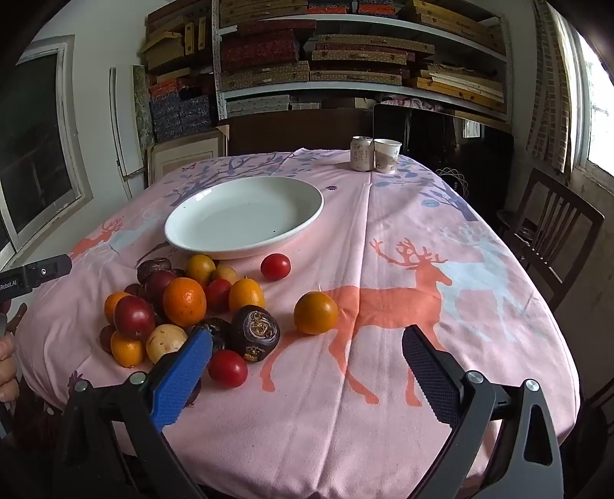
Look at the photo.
Of pixel (196, 340) and pixel (327, 213), the one in front from the camera's view is pixel (196, 340).
The depth at pixel (256, 336) is 17.8 centimeters.
From the look of it, pixel (391, 345) is 18.7 centimeters from the camera.
